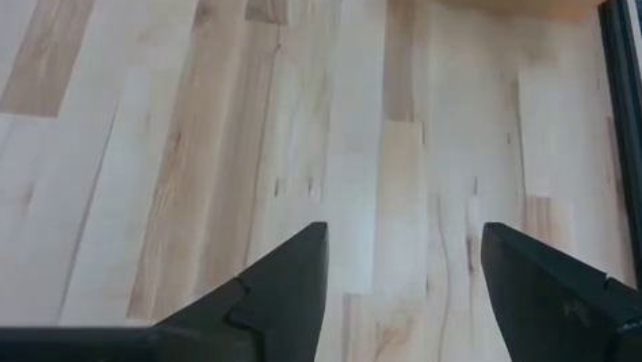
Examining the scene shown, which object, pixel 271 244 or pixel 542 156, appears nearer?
pixel 271 244

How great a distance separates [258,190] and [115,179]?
109 mm

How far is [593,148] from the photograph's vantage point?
0.383 meters

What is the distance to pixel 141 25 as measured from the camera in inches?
15.68

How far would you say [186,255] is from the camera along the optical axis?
0.344 m

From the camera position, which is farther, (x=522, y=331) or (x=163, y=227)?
(x=163, y=227)

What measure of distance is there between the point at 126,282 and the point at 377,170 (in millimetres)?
208

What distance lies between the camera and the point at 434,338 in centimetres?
33.3

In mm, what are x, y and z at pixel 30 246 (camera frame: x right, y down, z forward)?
(-210, 47, 342)

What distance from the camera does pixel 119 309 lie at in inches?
13.08

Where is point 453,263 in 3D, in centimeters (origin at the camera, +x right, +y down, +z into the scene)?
(10.7, 6.7, 34.9)

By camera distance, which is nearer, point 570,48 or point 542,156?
point 542,156

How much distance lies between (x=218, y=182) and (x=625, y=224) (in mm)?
351

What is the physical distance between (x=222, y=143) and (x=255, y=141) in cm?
2.6

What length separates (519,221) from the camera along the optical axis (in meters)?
0.361

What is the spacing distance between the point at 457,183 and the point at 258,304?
327 mm

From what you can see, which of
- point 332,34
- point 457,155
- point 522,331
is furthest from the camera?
point 332,34

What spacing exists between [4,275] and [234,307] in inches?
13.62

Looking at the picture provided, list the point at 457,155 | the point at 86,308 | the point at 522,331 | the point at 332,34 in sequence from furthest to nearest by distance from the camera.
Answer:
the point at 332,34 > the point at 457,155 > the point at 86,308 > the point at 522,331

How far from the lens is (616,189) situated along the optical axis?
0.372 m

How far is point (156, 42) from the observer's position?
15.52 inches

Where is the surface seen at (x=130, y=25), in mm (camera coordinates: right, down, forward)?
(-166, -138, 398)

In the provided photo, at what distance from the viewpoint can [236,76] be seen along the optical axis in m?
0.388
